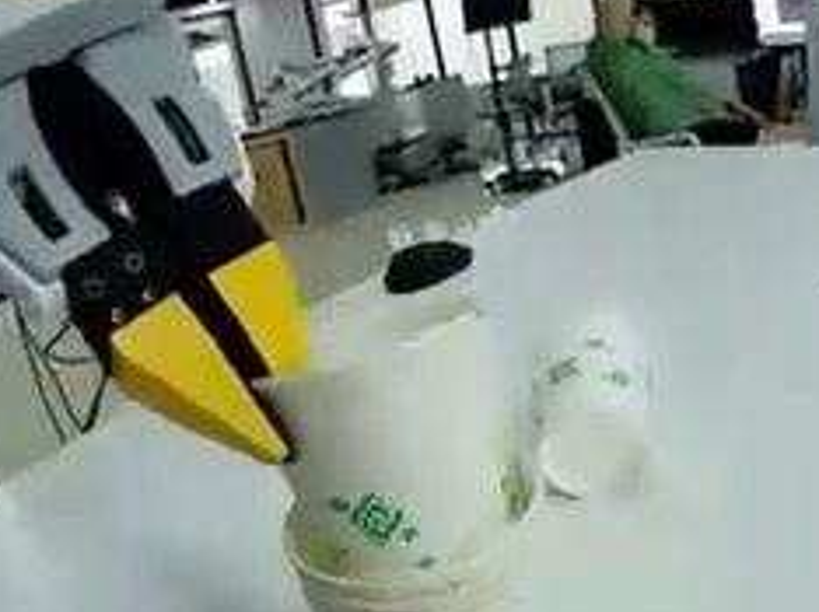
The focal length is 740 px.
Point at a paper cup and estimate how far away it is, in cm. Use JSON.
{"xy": [596, 368], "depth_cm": 36.2}
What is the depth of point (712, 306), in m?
0.561
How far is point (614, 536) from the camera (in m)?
0.336
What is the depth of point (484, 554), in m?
0.181
